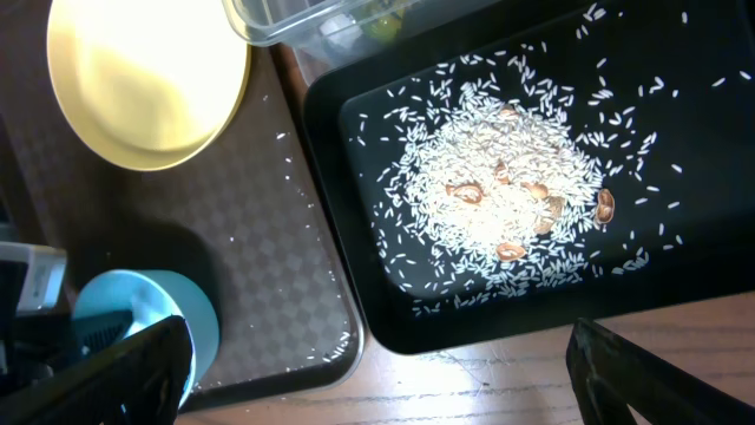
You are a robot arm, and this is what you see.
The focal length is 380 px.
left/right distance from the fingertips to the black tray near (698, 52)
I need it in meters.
0.186 right
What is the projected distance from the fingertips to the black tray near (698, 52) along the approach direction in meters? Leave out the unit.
0.166
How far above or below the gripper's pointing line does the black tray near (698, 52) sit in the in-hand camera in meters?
0.063 up
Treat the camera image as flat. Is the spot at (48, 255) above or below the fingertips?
above
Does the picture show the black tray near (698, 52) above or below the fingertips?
above
